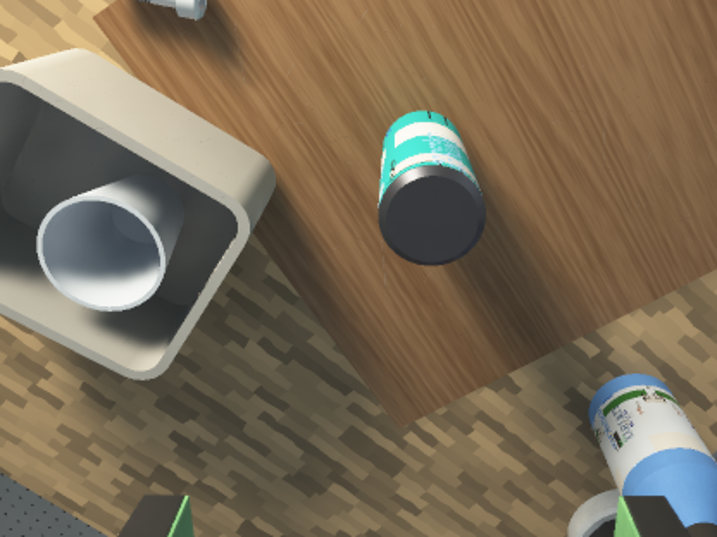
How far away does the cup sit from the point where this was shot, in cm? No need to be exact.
Approx. 45 centimeters.
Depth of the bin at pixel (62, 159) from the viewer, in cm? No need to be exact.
Approx. 45 centimeters.
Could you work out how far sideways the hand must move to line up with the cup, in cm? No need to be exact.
Left: 20 centimeters.
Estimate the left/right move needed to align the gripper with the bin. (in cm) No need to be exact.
Left: 23 centimeters.
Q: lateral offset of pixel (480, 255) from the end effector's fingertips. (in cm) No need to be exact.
Right: 6 centimeters.
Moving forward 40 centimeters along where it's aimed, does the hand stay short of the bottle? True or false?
False.
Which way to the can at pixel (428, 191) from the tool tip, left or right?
Right.
